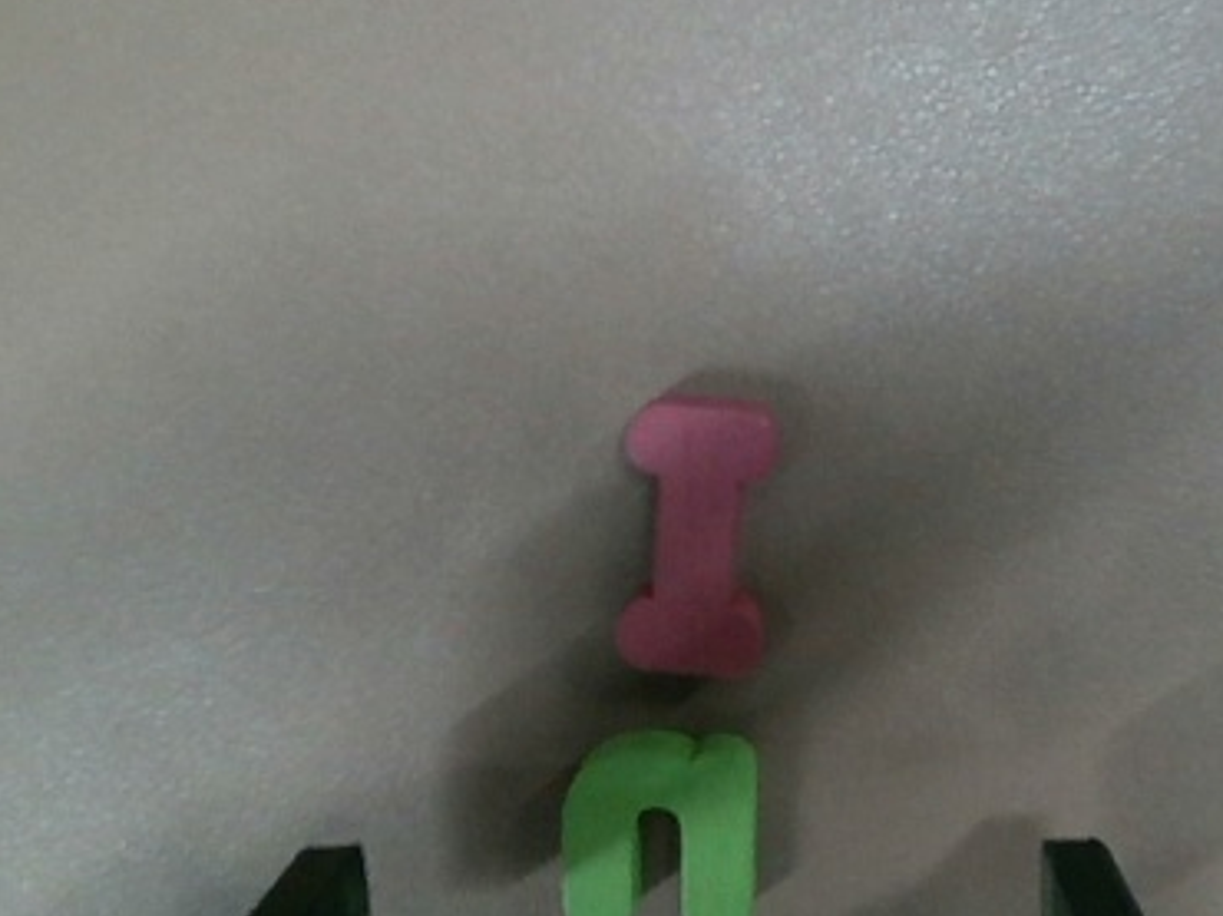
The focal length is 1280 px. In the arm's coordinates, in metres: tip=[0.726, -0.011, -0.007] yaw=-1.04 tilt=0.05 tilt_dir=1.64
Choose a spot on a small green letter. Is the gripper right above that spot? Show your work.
Small green letter: pixel (718, 838)
Spot straight below the gripper: (706, 871)
Offset right in the picture ≈ 0.003 m
Offset up in the picture ≈ 0.009 m
Picture right, in the arm's axes = (cos(yaw), sin(yaw)) = (cos(-1.04), sin(-1.04)) = (0.506, -0.862)
Picture up, in the arm's axes = (-sin(yaw), cos(yaw)) = (0.862, 0.506)
Move = offset right × picture right + offset up × picture up = 0.003 × (0.506, -0.862) + 0.009 × (0.862, 0.506) = (0.009, 0.002) m
Target = tip + move = (0.726, -0.011) + (0.009, 0.002) = (0.735, -0.009) m
Length of the move = √(0.009² + 0.002²) = 0.009 m
Lined up (within 0.02 m)? 0.009 < 0.02, so yes
